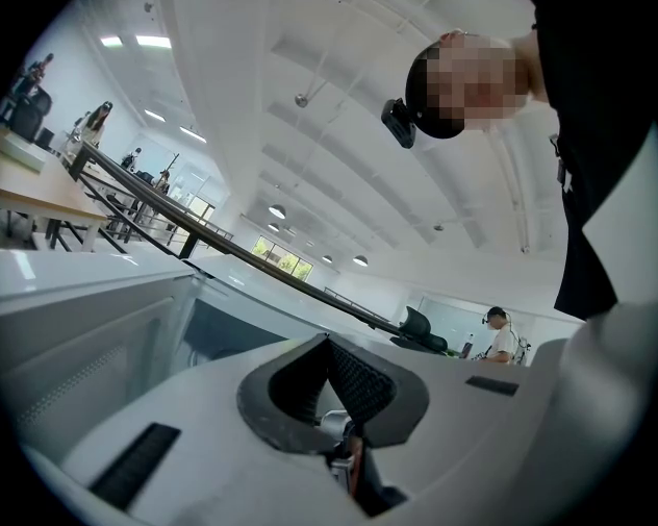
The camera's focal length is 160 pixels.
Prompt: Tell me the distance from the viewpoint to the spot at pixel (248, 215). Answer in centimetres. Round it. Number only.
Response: 593

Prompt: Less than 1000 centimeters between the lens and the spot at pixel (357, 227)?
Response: yes

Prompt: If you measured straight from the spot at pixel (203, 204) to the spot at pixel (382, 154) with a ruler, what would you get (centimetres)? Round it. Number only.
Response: 558

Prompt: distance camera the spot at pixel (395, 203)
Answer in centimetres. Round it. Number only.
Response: 359

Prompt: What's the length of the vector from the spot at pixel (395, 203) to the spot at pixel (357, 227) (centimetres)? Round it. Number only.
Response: 194

